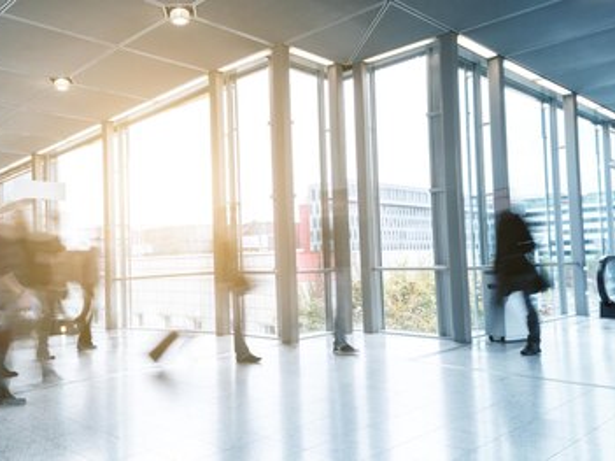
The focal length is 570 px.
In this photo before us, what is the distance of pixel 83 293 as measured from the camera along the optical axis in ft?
21.5

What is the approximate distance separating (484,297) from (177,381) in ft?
13.6

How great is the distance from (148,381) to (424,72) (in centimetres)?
553

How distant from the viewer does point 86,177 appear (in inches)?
451

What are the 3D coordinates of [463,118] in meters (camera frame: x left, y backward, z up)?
(-2.07, -8.27, 1.53)

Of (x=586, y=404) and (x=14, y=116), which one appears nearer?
(x=586, y=404)

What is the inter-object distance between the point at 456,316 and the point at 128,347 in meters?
4.11

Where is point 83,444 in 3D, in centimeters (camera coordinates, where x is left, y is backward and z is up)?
(129, -314, -123)

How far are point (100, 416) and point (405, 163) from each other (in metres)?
5.72

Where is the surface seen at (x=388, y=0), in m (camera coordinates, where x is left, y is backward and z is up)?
(-0.81, -6.21, 2.40)

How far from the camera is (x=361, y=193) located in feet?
27.0

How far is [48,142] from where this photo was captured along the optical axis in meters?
10.9

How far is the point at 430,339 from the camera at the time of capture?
7.53m

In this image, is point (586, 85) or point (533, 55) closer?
point (533, 55)

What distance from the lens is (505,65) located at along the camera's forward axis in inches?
349

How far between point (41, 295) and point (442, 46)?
550cm

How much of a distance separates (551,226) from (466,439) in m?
7.41

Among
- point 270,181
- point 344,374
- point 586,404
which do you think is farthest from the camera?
point 270,181

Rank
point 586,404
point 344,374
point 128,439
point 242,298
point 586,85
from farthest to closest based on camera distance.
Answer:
1. point 586,85
2. point 242,298
3. point 344,374
4. point 586,404
5. point 128,439

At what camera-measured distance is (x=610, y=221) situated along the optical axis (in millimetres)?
12120

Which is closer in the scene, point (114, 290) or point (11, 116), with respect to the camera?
point (11, 116)

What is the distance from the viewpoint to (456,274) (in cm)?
738

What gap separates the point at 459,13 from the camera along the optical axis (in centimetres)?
670
